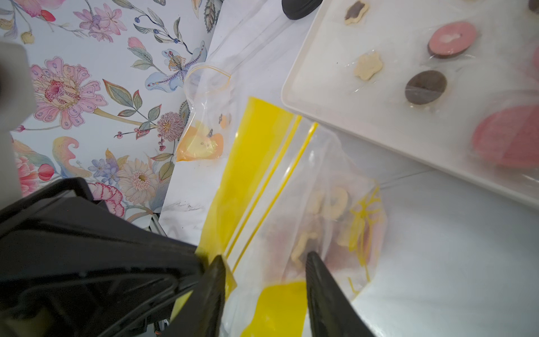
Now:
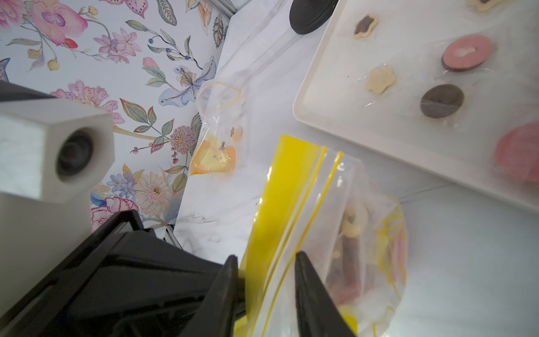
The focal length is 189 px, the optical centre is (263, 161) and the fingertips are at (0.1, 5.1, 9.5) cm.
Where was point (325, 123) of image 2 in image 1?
[314, 110]
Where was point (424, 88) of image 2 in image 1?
[410, 74]
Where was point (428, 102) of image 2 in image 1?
[413, 88]
